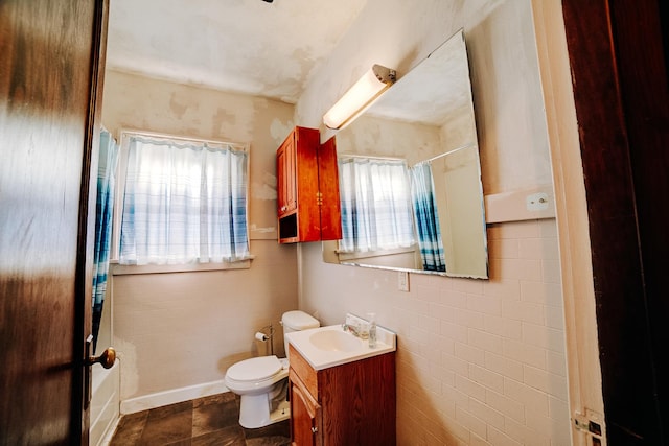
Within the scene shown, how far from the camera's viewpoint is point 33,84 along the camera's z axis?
18.4 inches

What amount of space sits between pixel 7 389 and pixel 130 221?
7.35 ft

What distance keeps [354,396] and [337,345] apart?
448 millimetres

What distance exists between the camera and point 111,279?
223 centimetres

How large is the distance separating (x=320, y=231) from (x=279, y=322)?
3.97 ft

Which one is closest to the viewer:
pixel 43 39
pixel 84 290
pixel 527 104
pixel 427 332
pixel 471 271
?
pixel 43 39

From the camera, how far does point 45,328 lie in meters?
0.52

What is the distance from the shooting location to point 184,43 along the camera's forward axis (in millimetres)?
2074

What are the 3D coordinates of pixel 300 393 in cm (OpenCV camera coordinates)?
(-19, 96, 153)

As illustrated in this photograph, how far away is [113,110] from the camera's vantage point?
2.33 meters

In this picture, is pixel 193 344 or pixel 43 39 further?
pixel 193 344

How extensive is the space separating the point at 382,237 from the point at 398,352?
63cm

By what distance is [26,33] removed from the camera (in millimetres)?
443

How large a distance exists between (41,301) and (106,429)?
2.19 meters

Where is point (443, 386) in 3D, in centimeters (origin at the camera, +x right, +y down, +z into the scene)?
(48, 72, 119)

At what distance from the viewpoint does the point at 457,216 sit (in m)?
1.13

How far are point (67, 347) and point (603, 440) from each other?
115 centimetres

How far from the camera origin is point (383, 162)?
62.9 inches

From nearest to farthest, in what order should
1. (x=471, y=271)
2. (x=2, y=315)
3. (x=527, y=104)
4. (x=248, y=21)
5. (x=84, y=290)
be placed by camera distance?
(x=2, y=315)
(x=84, y=290)
(x=527, y=104)
(x=471, y=271)
(x=248, y=21)

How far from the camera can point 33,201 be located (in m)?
0.48

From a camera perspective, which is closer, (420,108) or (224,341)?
(420,108)

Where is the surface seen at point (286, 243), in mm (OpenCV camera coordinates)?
(-503, 221, 2863)

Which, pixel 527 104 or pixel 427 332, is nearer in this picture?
pixel 527 104
